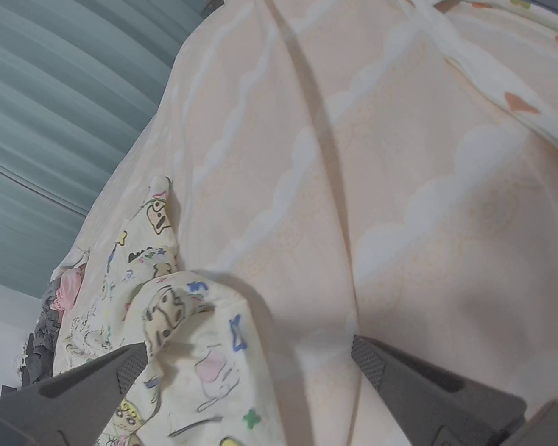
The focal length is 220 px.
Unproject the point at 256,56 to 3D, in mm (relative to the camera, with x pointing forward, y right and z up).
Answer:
(138, -12, 121)

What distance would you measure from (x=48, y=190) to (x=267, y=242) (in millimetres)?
1877

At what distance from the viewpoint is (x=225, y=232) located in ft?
0.47

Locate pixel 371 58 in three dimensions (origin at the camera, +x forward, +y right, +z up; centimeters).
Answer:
(9.9, 5.2, 8.7)

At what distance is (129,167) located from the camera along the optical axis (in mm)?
669

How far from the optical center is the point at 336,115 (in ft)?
0.36

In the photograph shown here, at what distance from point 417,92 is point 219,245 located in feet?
0.47

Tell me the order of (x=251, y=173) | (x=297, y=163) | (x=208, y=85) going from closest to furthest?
(x=297, y=163), (x=251, y=173), (x=208, y=85)

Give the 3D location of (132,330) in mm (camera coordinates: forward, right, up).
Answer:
(119, -99, -74)

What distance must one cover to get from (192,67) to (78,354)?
500 mm

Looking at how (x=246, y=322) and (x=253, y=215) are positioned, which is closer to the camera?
(x=246, y=322)

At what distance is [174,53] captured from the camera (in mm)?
1010

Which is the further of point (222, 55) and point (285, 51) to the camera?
point (222, 55)

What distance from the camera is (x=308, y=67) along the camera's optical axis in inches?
4.60

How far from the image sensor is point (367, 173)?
0.10m

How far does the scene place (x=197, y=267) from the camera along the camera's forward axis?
0.15 meters

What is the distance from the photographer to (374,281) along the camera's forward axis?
82 mm

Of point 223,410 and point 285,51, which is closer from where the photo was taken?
point 223,410

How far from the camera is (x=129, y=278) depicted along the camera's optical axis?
0.16m

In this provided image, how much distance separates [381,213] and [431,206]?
2.0 centimetres

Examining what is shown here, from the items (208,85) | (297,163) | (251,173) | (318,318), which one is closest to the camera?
(318,318)

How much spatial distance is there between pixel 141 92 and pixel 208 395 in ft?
4.90

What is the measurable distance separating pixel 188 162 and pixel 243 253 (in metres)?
0.11
